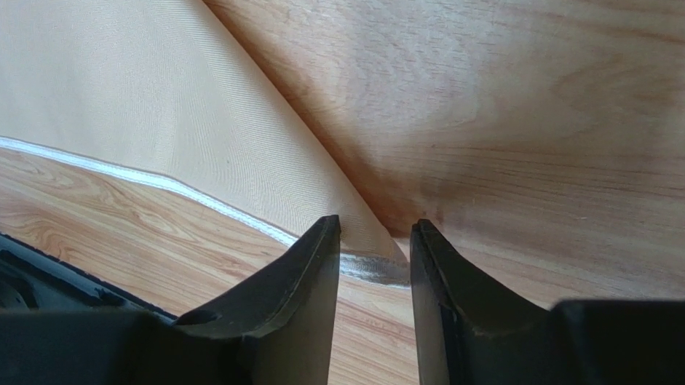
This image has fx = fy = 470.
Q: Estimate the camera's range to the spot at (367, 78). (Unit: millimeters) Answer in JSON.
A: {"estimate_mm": 142}
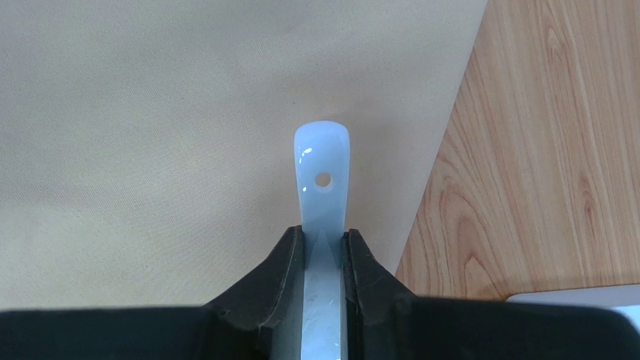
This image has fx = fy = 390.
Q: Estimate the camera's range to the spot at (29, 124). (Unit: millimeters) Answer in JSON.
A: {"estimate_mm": 136}
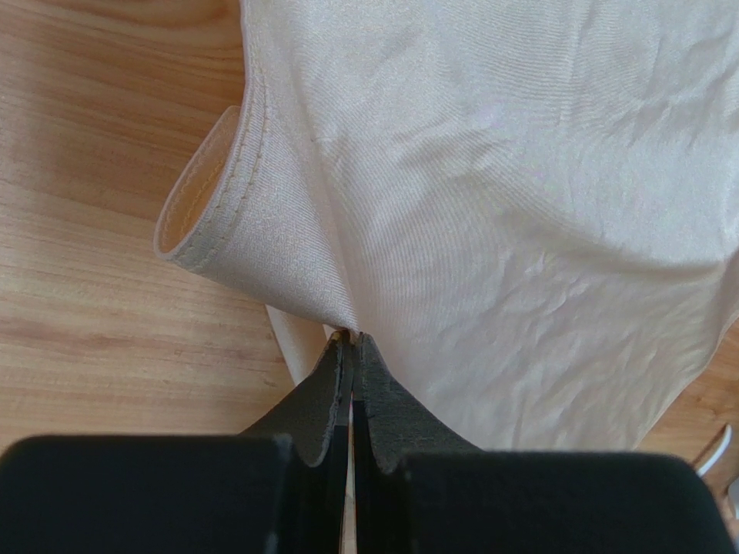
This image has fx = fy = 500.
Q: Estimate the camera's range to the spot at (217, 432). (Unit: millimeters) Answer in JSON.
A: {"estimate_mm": 222}
